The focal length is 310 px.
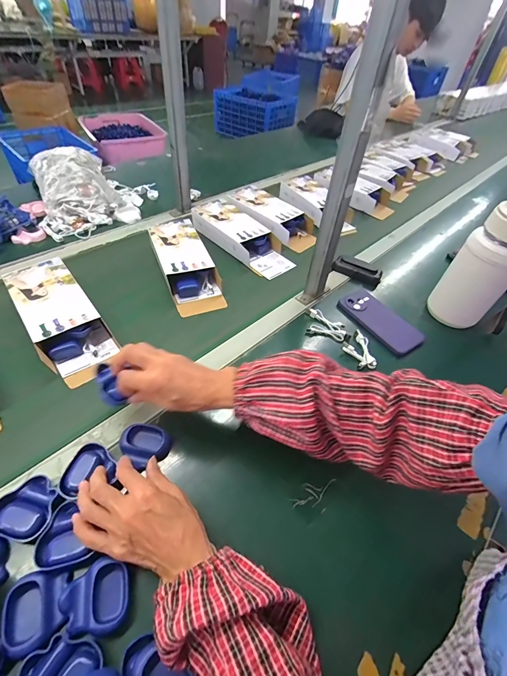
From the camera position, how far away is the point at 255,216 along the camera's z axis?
0.76 metres

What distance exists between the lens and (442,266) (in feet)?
2.46

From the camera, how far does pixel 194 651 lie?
263 millimetres

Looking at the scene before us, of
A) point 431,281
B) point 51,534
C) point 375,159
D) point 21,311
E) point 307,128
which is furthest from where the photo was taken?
point 307,128

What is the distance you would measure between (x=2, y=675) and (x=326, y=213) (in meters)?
0.65

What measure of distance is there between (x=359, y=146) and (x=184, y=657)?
0.60 m

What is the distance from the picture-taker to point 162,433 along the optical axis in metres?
0.41

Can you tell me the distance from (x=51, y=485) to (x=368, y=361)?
0.48 meters

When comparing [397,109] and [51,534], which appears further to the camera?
[397,109]

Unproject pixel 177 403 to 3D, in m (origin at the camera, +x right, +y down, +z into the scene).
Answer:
(-0.090, 0.077, 0.365)

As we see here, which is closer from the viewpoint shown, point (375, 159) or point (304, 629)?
point (304, 629)

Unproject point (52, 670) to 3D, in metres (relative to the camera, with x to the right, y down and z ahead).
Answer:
(-0.173, 0.285, 0.266)

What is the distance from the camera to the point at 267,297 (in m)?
0.63

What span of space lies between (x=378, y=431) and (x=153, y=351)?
0.28 metres

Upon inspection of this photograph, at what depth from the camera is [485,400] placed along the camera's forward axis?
263mm

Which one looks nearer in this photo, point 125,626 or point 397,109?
point 125,626

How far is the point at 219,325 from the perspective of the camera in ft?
1.87

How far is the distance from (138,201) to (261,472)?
2.453ft

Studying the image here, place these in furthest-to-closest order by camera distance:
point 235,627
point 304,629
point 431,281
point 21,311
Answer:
point 431,281 > point 21,311 > point 304,629 > point 235,627

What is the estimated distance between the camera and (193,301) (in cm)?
60.7

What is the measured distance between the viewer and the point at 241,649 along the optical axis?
0.26m

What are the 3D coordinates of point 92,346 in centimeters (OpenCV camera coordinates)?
(-26.1, 1.4, 50.4)

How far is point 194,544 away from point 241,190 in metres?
0.81
